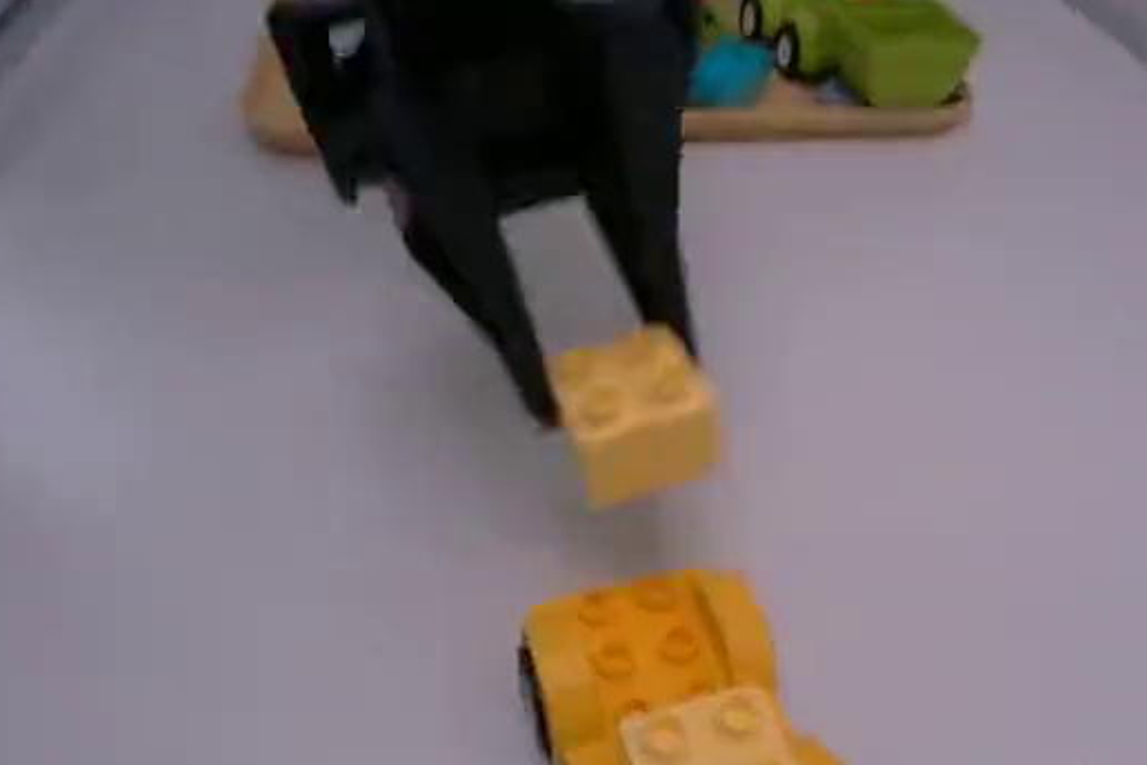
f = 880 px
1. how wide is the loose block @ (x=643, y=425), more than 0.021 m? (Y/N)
Y.
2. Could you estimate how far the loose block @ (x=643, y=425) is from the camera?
I'd estimate 0.19 m.
